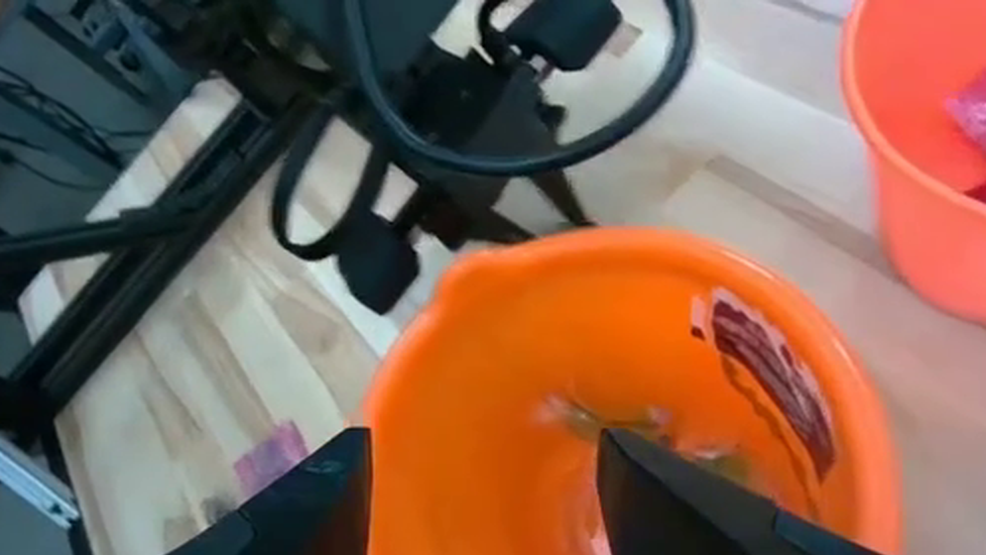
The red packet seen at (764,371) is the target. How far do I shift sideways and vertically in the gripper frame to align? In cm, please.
Right: 9.4cm and down: 2.2cm.

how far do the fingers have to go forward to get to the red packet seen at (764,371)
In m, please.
0.098m.

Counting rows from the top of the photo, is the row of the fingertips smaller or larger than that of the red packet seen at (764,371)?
Larger.

